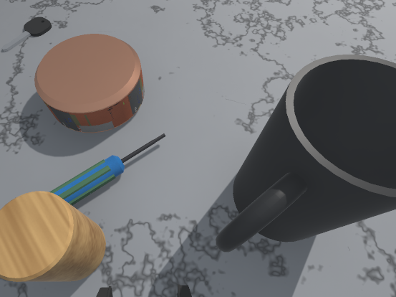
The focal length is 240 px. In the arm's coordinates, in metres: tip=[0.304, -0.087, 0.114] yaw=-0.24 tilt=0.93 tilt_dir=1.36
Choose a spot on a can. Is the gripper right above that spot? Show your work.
Can: at (91, 82)
Spot straight below the gripper: (150, 289)
Gap right in the picture ≈ -0.042 m
Gap up in the picture ≈ 0.140 m
Picture right, in the arm's axes = (cos(yaw), sin(yaw)) = (cos(-0.24), sin(-0.24)) = (0.971, -0.238)
Picture up, in the arm's axes = (-sin(yaw), cos(yaw)) = (0.238, 0.971)
Move = gap right × picture right + gap up × picture up = -0.042 × (0.971, -0.238) + 0.140 × (0.238, 0.971) = (-0.007, 0.146) m
New position = tip + move = (0.304, -0.087) + (-0.007, 0.146) = (0.297, 0.059) m
Length of the move = √((-0.007)² + 0.146²) = 0.146 m
Lined up (within 0.02 m)? 0.146 ≥ 0.02, so no
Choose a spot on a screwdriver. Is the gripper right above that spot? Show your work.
Screwdriver: at (96, 176)
Spot straight below the gripper: (150, 289)
Gap right in the picture ≈ -0.037 m
Gap up in the picture ≈ 0.071 m
Picture right, in the arm's axes = (cos(yaw), sin(yaw)) = (cos(-0.24), sin(-0.24)) = (0.971, -0.238)
Picture up, in the arm's axes = (-sin(yaw), cos(yaw)) = (0.238, 0.971)
Move = gap right × picture right + gap up × picture up = -0.037 × (0.971, -0.238) + 0.071 × (0.238, 0.971) = (-0.019, 0.078) m
New position = tip + move = (0.304, -0.087) + (-0.019, 0.078) = (0.285, -0.009) m
Length of the move = √((-0.019)² + 0.078²) = 0.080 m
Lined up (within 0.02 m)? 0.080 ≥ 0.02, so no
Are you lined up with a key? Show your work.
Key: at (30, 29)
Spot straight below the gripper: (150, 289)
Gap right in the picture ≈ -0.131 m
Gap up in the picture ≈ 0.252 m
Picture right, in the arm's axes = (cos(yaw), sin(yaw)) = (cos(-0.24), sin(-0.24)) = (0.971, -0.238)
Picture up, in the arm's axes = (-sin(yaw), cos(yaw)) = (0.238, 0.971)
Move = gap right × picture right + gap up × picture up = -0.131 × (0.971, -0.238) + 0.252 × (0.238, 0.971) = (-0.067, 0.276) m
New position = tip + move = (0.304, -0.087) + (-0.067, 0.276) = (0.237, 0.189) m
Length of the move = √((-0.067)² + 0.276²) = 0.284 m
Lined up (within 0.02 m)? 0.284 ≥ 0.02, so no
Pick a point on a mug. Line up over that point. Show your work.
Mug: at (341, 130)
Spot straight below the gripper: (150, 289)
Gap right in the picture ≈ 0.116 m
Gap up in the picture ≈ 0.079 m
Picture right, in the arm's axes = (cos(yaw), sin(yaw)) = (cos(-0.24), sin(-0.24)) = (0.971, -0.238)
Picture up, in the arm's axes = (-sin(yaw), cos(yaw)) = (0.238, 0.971)
Move = gap right × picture right + gap up × picture up = 0.116 × (0.971, -0.238) + 0.079 × (0.238, 0.971) = (0.131, 0.049) m
New position = tip + move = (0.304, -0.087) + (0.131, 0.049) = (0.435, -0.038) m
Length of the move = √(0.131² + 0.049²) = 0.140 m
Lined up to begin with (within 0.02 m)? 0.140 ≥ 0.02, so no
